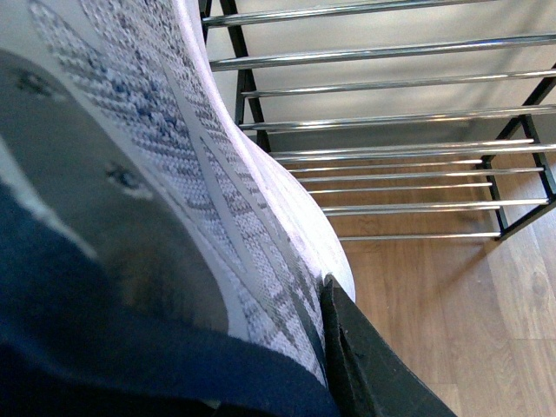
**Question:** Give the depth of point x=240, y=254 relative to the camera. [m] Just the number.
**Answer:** 0.070

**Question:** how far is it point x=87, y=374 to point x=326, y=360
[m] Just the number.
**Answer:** 0.047

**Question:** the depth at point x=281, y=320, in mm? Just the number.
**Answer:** 69

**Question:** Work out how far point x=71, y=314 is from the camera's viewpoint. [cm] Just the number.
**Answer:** 4.6

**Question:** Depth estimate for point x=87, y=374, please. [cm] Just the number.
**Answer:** 4.6

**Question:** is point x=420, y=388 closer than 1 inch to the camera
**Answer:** No

